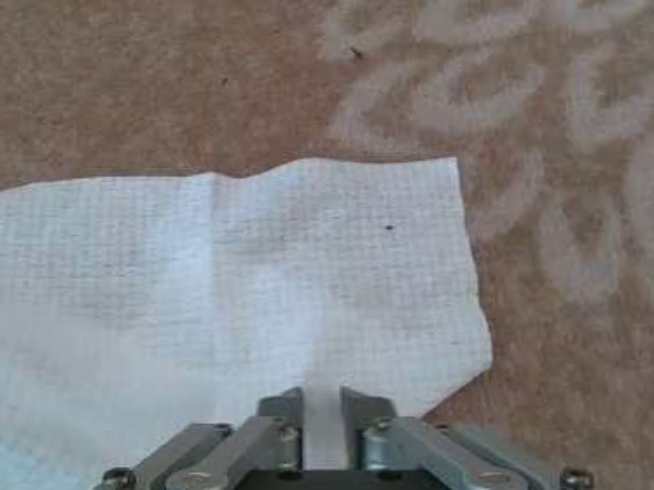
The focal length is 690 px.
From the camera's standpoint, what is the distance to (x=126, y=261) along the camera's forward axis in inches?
9.67

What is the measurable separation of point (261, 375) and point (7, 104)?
157mm

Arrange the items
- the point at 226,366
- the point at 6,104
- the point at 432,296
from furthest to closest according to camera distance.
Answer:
the point at 6,104
the point at 432,296
the point at 226,366

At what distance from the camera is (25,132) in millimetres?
271

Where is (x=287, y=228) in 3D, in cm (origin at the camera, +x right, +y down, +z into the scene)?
(-1.5, -0.6, 25.3)

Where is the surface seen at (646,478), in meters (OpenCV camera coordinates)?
(0.107, 0.078, 0.233)

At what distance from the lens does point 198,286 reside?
0.24 m

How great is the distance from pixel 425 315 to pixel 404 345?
15 mm

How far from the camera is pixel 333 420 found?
8.83 inches

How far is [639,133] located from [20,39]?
266mm

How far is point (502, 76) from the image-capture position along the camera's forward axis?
11.81 inches

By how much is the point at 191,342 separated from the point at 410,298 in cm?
7.9

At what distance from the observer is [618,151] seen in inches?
11.35

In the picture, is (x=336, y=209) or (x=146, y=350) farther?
(x=336, y=209)

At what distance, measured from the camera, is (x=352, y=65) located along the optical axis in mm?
297

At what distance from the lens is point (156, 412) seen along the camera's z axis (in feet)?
0.72

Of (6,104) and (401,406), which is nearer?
(401,406)

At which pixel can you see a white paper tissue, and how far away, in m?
(210, 277), 0.243 m
